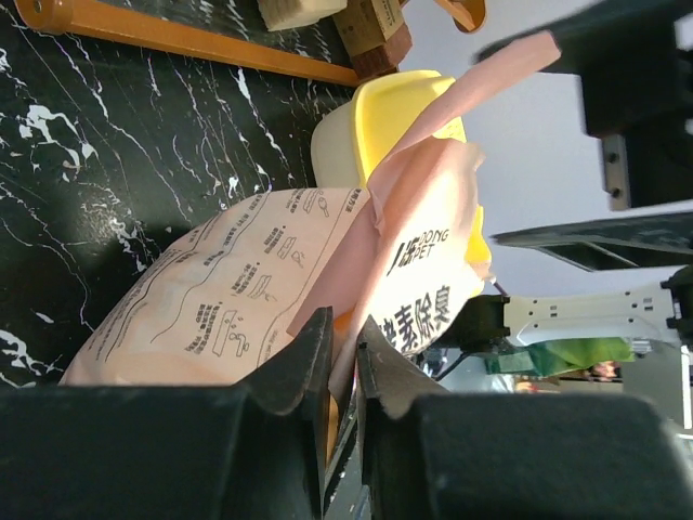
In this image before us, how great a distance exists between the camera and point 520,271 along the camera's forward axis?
0.953 meters

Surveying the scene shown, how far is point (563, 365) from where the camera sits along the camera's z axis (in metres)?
0.965

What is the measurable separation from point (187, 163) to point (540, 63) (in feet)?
0.858

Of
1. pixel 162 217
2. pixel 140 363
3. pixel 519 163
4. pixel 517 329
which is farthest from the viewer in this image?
pixel 519 163

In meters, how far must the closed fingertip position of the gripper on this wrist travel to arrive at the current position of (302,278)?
0.050

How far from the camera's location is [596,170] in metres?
0.767

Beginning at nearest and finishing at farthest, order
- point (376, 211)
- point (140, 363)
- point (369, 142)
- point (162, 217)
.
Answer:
1. point (376, 211)
2. point (140, 363)
3. point (162, 217)
4. point (369, 142)

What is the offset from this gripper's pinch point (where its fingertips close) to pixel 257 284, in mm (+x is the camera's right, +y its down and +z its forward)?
(-41, -10, 48)

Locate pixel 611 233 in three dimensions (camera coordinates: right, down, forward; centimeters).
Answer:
(11.8, -1.4, 18.7)

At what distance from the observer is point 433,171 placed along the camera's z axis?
17.3cm

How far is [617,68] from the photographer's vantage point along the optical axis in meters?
0.221

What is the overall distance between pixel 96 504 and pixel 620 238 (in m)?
0.211

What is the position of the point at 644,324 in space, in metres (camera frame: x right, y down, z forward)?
(0.346, 0.071, 0.487)

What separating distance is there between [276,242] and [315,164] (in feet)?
0.907

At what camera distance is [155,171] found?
311 mm

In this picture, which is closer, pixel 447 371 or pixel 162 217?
pixel 162 217

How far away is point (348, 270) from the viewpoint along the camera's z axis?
153 mm

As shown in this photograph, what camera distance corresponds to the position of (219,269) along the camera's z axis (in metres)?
0.206

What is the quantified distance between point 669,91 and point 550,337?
0.418 meters

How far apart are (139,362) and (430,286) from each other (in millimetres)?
137

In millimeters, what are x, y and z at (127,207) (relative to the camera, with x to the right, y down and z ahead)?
(-153, -39, 290)

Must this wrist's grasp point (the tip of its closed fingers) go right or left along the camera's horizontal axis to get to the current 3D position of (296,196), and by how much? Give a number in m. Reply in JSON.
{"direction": "left", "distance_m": 0.025}

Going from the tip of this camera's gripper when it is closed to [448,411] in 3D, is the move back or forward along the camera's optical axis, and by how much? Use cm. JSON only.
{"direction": "back", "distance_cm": 11.0}

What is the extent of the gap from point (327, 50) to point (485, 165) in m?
0.429

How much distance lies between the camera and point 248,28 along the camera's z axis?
0.412 metres

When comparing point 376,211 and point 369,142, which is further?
point 369,142

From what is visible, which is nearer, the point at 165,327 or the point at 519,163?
the point at 165,327
